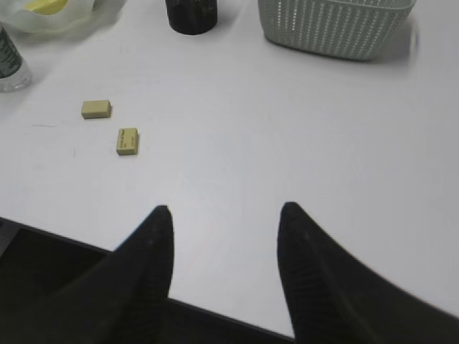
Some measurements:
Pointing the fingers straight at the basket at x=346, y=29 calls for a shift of 15.5 cm to the right and 3.8 cm up.
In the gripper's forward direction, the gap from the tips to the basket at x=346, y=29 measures 36.3 cm.
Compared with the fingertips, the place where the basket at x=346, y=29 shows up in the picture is higher.
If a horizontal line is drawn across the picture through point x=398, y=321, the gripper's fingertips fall above it.
